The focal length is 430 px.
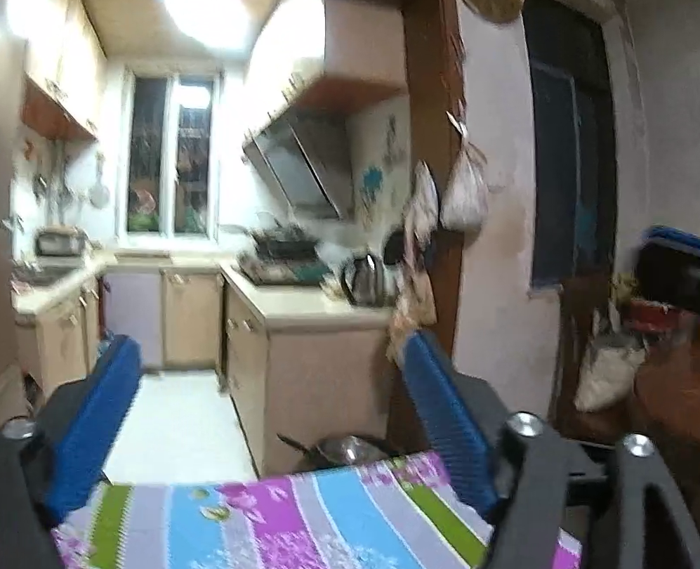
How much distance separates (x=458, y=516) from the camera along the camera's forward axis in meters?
0.575

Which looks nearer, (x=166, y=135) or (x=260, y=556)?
(x=260, y=556)

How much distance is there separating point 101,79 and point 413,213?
8.178 ft

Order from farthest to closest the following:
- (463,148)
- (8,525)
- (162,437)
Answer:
(162,437), (463,148), (8,525)

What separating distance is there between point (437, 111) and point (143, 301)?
7.206ft

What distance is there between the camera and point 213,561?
44.6 centimetres

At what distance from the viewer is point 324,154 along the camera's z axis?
209.4 centimetres

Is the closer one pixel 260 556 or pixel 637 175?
pixel 260 556

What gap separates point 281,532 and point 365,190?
1722 millimetres

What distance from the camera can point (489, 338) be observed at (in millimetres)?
1524

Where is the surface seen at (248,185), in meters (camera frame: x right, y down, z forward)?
(-0.781, -0.762, 3.213)

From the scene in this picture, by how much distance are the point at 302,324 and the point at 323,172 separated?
0.896 m

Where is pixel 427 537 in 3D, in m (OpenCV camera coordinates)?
(0.124, 0.357, 0.530)

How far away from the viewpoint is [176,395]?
249.2 cm

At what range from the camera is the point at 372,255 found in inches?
69.26

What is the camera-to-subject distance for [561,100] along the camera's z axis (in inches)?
65.80

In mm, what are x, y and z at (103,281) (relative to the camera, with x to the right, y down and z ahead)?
(-1598, 12, 2499)

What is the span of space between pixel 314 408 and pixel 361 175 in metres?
1.125

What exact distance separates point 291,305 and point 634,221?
5.998 feet

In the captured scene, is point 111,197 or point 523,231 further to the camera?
point 111,197

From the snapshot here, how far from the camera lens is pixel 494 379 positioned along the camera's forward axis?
1.574 m

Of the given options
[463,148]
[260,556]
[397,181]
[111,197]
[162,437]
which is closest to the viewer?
[260,556]

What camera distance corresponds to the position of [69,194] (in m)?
2.664
